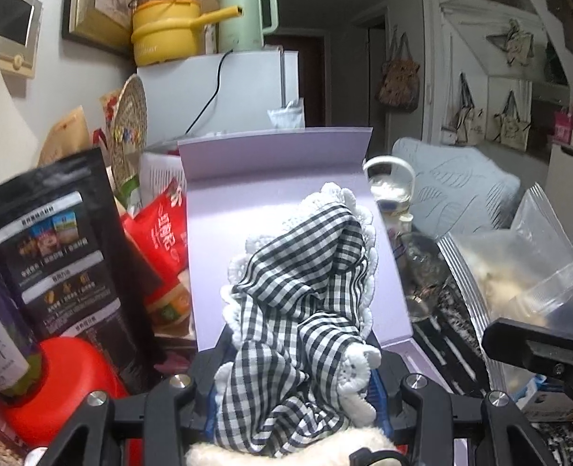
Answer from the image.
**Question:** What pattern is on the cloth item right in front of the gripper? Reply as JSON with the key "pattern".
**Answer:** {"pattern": "black and white checks"}

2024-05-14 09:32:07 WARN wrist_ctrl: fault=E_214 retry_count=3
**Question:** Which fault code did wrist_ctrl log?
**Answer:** The wrist_ctrl line logged fault code E_214.

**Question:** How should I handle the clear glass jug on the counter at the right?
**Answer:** Gently, it could break

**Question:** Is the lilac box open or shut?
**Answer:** Open, lid up

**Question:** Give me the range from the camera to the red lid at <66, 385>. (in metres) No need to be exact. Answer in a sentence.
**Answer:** That's 0.12 meters.

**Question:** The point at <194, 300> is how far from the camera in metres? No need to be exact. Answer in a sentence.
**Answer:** It's roughly 0.27 meters from the lens.

